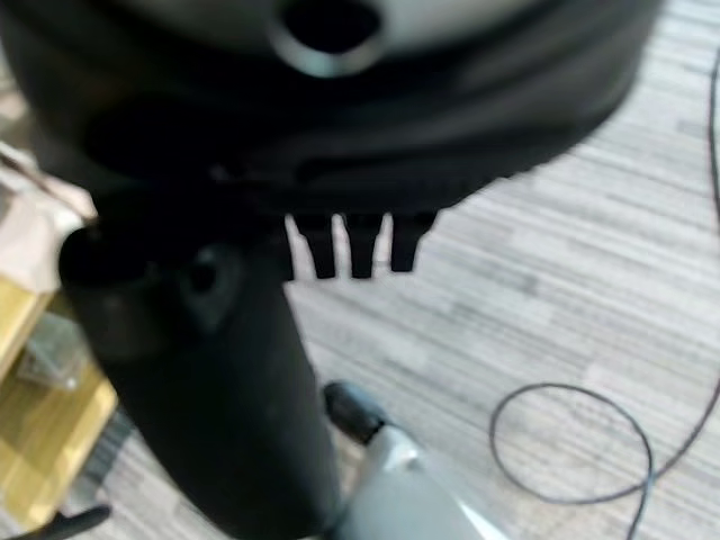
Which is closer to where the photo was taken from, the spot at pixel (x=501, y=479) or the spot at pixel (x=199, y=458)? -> the spot at pixel (x=199, y=458)
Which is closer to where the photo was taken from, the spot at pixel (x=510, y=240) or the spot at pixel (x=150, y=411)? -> the spot at pixel (x=150, y=411)
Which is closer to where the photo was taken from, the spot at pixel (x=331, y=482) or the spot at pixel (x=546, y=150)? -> the spot at pixel (x=546, y=150)
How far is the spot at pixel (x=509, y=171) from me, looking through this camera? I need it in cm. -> 7.5 centimetres
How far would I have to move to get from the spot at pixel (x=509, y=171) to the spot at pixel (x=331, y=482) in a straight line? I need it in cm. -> 11.4 centimetres
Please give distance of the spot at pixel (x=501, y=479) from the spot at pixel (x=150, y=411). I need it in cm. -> 52.9 centimetres
